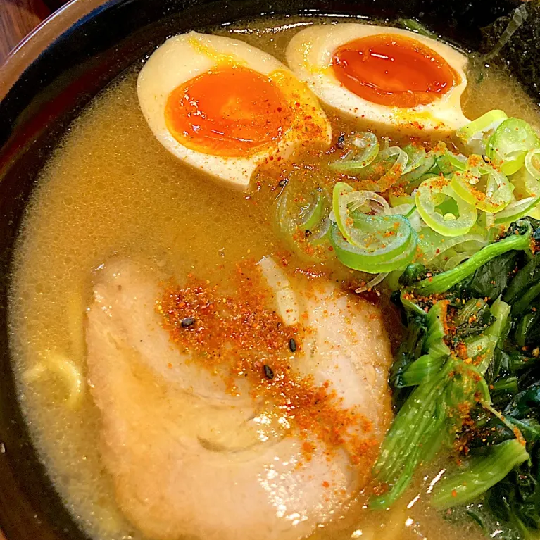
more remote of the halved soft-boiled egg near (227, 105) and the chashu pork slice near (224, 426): the halved soft-boiled egg
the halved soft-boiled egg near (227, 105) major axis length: 5.5cm
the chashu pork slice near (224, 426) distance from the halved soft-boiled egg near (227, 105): 8.6cm
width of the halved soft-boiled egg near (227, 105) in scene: 3.7cm
